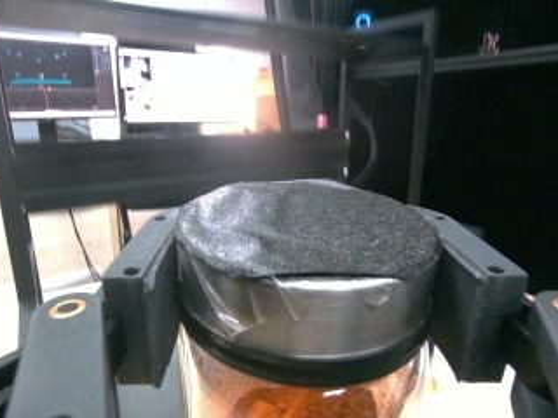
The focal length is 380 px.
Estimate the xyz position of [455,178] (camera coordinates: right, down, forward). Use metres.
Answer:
(0.643, -0.111, 1.413)

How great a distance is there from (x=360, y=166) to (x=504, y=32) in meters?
0.769

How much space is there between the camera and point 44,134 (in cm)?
175.7

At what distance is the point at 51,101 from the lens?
1658 mm

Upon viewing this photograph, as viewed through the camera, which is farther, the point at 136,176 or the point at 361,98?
the point at 361,98

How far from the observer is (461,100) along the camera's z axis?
1333 millimetres

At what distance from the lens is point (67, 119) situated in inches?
67.58

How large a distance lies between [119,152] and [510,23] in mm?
1250

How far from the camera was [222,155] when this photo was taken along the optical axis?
377 mm

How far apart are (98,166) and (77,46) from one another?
172.8 centimetres

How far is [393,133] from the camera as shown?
1.623 m

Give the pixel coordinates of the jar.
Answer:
(306, 288)

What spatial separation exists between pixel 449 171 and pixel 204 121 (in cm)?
123.4

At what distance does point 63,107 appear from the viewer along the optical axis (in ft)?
5.550

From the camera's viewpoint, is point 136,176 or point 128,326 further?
point 136,176

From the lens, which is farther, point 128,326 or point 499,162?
point 499,162

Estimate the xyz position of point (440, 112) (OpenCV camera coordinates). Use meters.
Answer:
(0.586, -0.353, 1.410)

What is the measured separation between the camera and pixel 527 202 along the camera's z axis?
1223 millimetres
